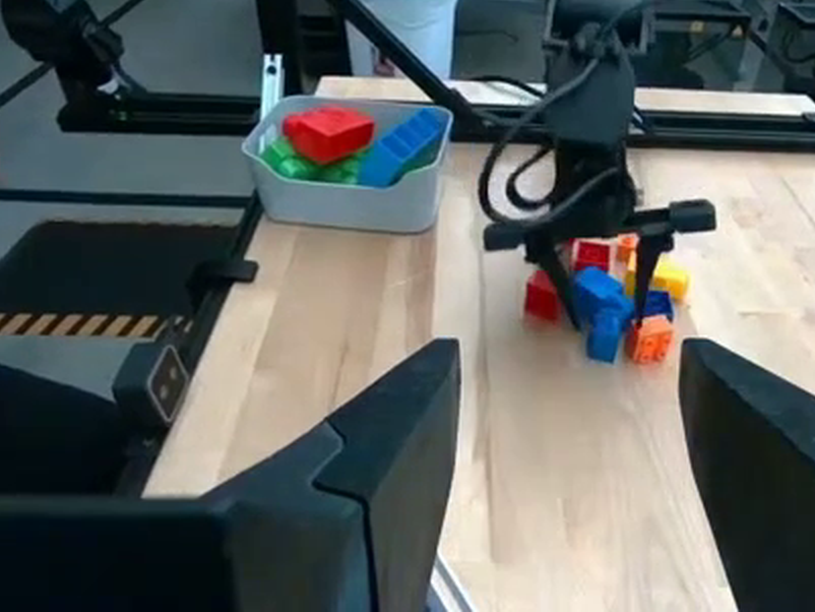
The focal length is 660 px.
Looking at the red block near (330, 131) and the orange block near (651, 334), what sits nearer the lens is the orange block.
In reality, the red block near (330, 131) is 3.3 inches wide.
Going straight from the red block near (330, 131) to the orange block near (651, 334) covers 14.4 inches.
